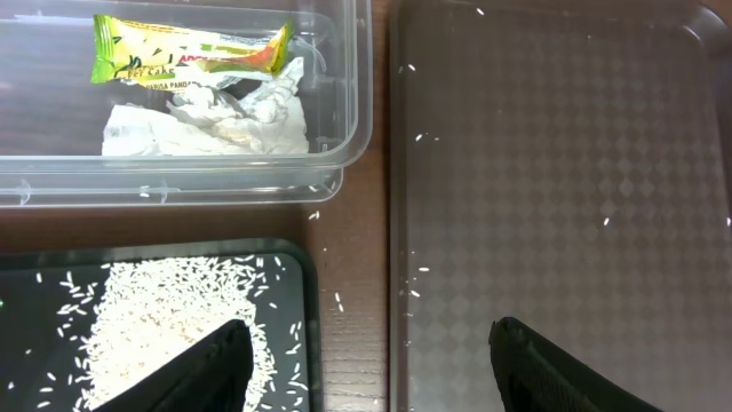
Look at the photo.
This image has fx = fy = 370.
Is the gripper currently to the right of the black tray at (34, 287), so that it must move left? Yes
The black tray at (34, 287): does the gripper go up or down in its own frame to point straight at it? Down
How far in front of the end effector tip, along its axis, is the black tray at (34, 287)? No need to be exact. Roughly 0.11m
